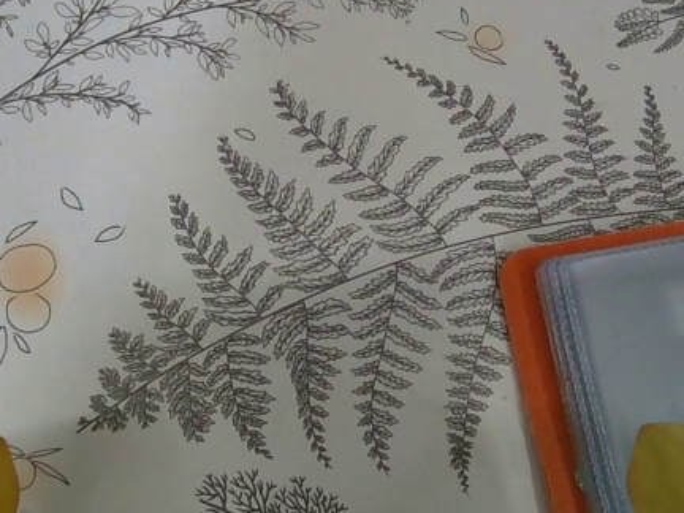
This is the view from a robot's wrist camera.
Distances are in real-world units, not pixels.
Tell me how far it is between the point at (447, 124) and the point at (235, 144). -> 2.1 inches
In this photo, does the point at (638, 355) lie less than 2.3 inches from the point the shot was taken from? Write 1 for yes and 0 for no. -> 0
need distance the point at (442, 315) to the point at (561, 467) -> 1.6 inches
The point at (235, 144) — depth? -> 5.7 inches
Depth to the point at (442, 315), please. -> 5.7 inches
Give me the depth of the point at (561, 467). -> 5.4 inches
The point at (447, 124) is how far from the camera? -> 6.0 inches
